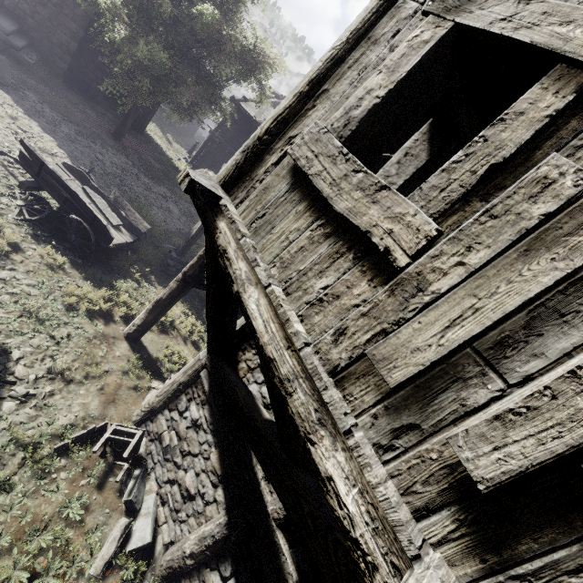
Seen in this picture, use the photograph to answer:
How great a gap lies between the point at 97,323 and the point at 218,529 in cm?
532

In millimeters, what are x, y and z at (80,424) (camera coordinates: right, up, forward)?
(-3761, -2364, 5199)

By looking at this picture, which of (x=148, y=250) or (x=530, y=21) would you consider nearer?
(x=530, y=21)

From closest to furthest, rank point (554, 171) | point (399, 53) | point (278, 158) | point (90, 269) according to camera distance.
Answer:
point (554, 171) → point (399, 53) → point (278, 158) → point (90, 269)

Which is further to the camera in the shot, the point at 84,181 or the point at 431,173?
the point at 84,181

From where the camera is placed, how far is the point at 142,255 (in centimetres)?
1026

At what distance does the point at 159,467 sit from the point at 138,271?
6421mm

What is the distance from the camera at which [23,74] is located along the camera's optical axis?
14.0 meters

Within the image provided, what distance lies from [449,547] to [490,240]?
135 cm

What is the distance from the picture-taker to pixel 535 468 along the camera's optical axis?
1.06 meters

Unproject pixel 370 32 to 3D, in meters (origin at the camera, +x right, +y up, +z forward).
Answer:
(0.59, 1.93, 2.17)

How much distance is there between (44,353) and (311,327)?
6240 millimetres

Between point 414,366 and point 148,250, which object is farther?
point 148,250

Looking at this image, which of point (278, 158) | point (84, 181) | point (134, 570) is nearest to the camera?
point (278, 158)

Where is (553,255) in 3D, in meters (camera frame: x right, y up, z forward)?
(1.12, 0.15, 1.25)

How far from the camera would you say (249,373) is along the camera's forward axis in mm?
4770

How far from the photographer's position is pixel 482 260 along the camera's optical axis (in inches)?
54.3

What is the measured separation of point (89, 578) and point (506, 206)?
6368mm

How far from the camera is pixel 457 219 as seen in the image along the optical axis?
1.53 metres

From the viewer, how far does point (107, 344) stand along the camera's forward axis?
686cm

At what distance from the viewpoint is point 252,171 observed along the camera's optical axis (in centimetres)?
256

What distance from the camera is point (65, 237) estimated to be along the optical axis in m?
8.21

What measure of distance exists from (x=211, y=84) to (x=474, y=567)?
19998mm
